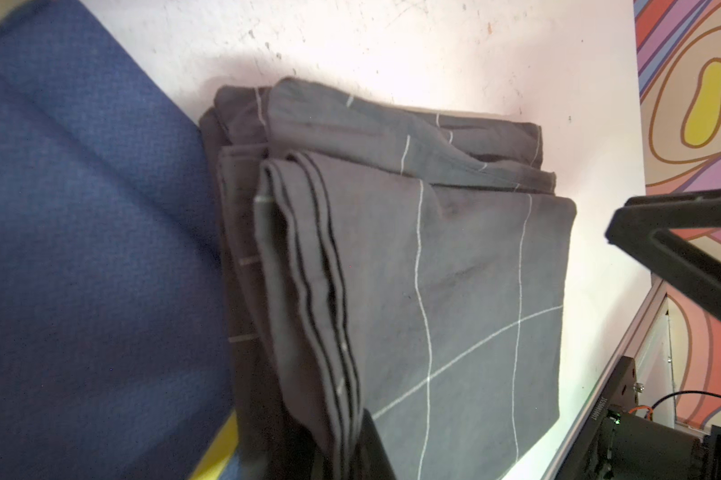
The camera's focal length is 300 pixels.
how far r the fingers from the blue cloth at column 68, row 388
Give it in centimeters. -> 7.5 cm away.
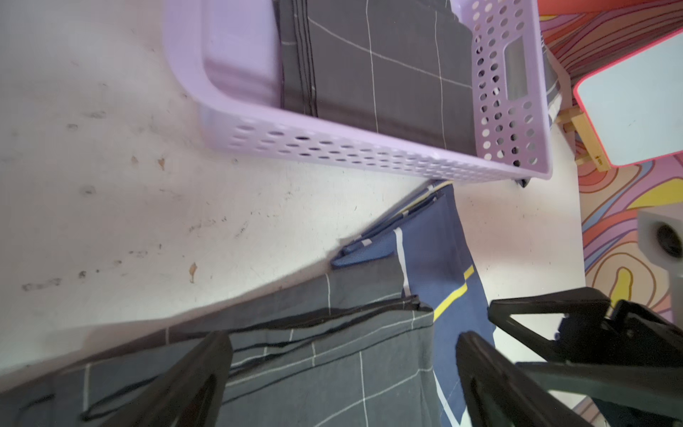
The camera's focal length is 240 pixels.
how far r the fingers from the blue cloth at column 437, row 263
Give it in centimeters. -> 19.0 cm away.
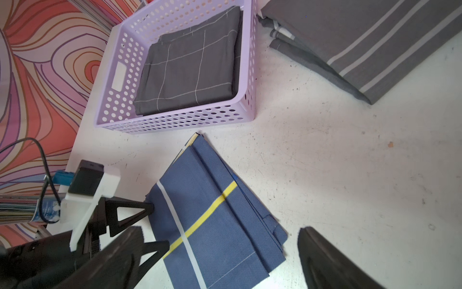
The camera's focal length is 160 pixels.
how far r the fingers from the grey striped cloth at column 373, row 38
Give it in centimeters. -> 27.2 cm away.
